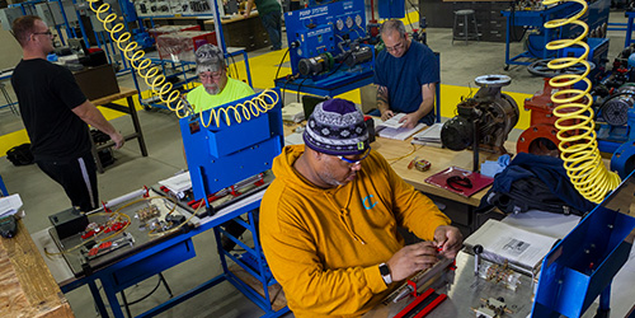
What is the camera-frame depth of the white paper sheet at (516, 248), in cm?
185.9
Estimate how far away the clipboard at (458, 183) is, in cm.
251.4
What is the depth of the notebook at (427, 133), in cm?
307.6
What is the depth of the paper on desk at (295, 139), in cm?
335.0
